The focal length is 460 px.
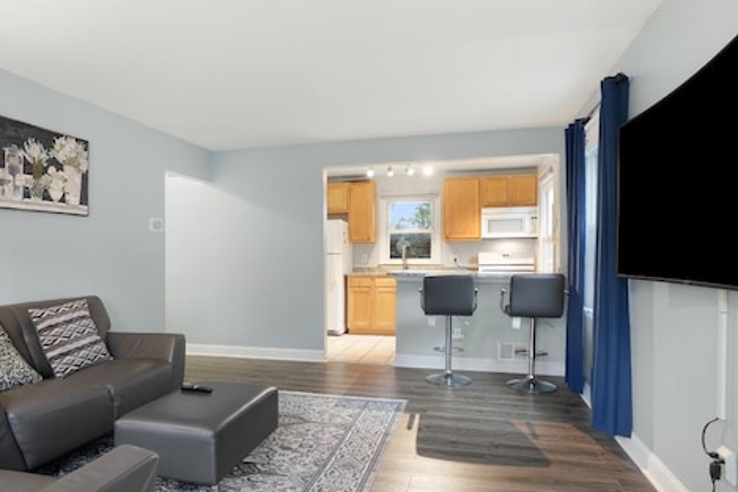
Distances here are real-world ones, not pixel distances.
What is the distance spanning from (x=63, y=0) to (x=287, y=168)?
3293 mm

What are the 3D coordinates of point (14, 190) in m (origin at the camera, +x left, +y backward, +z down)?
(2.50, -3.05, -0.39)

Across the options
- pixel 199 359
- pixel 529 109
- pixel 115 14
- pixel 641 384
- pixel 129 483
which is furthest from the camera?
pixel 199 359

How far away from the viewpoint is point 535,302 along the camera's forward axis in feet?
14.2

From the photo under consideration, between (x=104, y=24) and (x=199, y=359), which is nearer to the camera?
(x=104, y=24)

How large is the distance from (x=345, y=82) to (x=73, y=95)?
2.24 m

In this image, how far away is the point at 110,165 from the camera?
13.1ft

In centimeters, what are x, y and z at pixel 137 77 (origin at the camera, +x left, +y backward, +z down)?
(172, -327, -125)

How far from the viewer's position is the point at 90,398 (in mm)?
2528

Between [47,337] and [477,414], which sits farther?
[477,414]

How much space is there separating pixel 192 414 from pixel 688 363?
7.84 ft

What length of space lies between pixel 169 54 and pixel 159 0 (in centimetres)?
67

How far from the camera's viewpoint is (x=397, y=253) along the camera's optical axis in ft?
25.3

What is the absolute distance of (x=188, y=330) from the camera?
577 centimetres

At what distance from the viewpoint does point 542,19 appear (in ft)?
8.55

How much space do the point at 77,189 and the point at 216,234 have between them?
217cm

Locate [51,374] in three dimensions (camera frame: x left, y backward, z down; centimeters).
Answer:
(213, -292, 86)

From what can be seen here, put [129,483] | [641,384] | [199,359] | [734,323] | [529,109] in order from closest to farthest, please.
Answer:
[129,483], [734,323], [641,384], [529,109], [199,359]

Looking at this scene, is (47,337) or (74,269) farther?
(74,269)

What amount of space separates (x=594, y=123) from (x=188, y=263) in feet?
15.6

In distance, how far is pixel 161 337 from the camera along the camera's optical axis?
3.44m

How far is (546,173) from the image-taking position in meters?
6.10

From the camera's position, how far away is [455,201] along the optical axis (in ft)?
23.4
